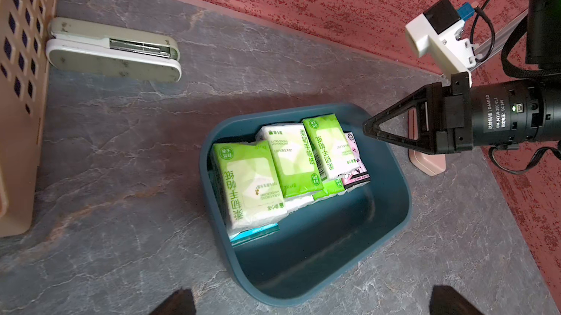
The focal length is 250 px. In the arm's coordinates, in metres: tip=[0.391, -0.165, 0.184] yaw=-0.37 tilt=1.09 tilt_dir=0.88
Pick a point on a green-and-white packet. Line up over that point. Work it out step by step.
Green-and-white packet: at (336, 162)
Spot straight below the gripper: (213, 308)
Gap right in the image ~ 0.098 m
Gap up in the image ~ 0.138 m
Image right, in the arm's axes = (cos(yaw), sin(yaw)) = (cos(-0.37), sin(-0.37)) = (0.932, -0.362)
Image up, in the arm's axes = (-sin(yaw), cos(yaw)) = (0.362, 0.932)
Move = gap right * image right + gap up * image up = 0.098 * (0.932, -0.362) + 0.138 * (0.362, 0.932) = (0.141, 0.093) m
Target = tip + move = (0.391, -0.165) + (0.141, 0.093) = (0.532, -0.072) m
Distance to move = sqrt(0.141**2 + 0.093**2) = 0.169 m
Lined up before moving (within 0.02 m)? 0.169 >= 0.02, so no
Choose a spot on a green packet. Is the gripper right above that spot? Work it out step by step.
Green packet: at (294, 161)
Spot straight below the gripper: (213, 308)
Gap right in the image ~ 0.043 m
Gap up in the image ~ 0.123 m
Image right, in the arm's axes = (cos(yaw), sin(yaw)) = (cos(-0.37), sin(-0.37)) = (0.932, -0.362)
Image up, in the arm's axes = (-sin(yaw), cos(yaw)) = (0.362, 0.932)
Move = gap right * image right + gap up * image up = 0.043 * (0.932, -0.362) + 0.123 * (0.362, 0.932) = (0.085, 0.099) m
Target = tip + move = (0.391, -0.165) + (0.085, 0.099) = (0.476, -0.066) m
Distance to move = sqrt(0.085**2 + 0.099**2) = 0.130 m
Lined up (within 0.02 m)? 0.130 >= 0.02, so no
